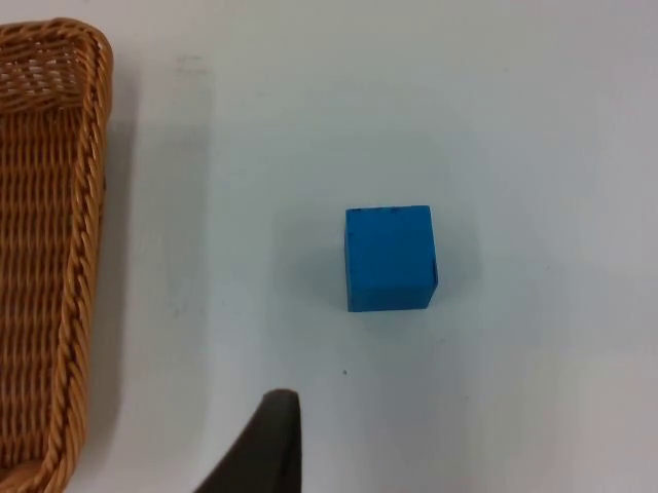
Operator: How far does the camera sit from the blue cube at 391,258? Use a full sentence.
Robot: The blue cube at 391,258 appears at a camera distance of 350 millimeters.
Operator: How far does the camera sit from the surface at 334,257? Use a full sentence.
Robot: The surface at 334,257 appears at a camera distance of 407 millimeters.
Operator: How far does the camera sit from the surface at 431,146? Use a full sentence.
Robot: The surface at 431,146 appears at a camera distance of 440 millimeters.
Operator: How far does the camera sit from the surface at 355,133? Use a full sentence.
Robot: The surface at 355,133 appears at a camera distance of 444 millimeters.
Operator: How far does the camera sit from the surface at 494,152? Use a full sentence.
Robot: The surface at 494,152 appears at a camera distance of 437 millimeters.
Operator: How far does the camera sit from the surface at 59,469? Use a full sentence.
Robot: The surface at 59,469 appears at a camera distance of 299 millimeters.
